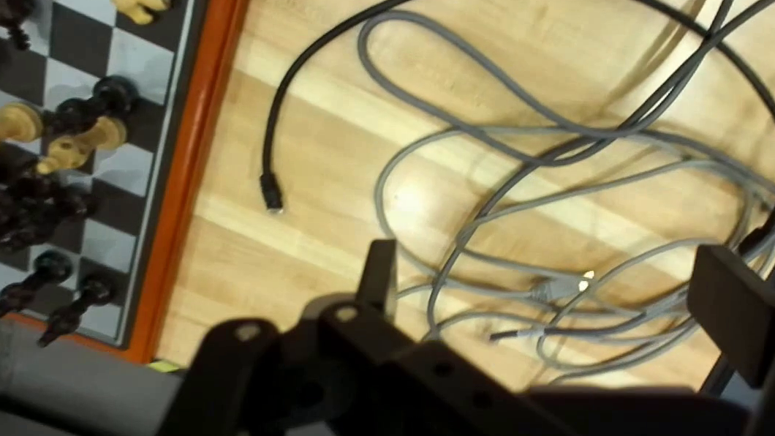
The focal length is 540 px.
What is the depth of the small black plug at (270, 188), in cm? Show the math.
Actual size ≈ 3.2 cm
Edge pixels: (266, 172), (276, 212)
Size in pixels = sqrt((276 - 266)^2 + (212 - 172)^2) = 41 px
Depth = focal length * actual size / size in pixels = 540 * 3.2 / 41 = 42.1 cm
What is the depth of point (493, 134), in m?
0.385
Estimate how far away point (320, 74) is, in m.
0.370
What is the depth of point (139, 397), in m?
1.813
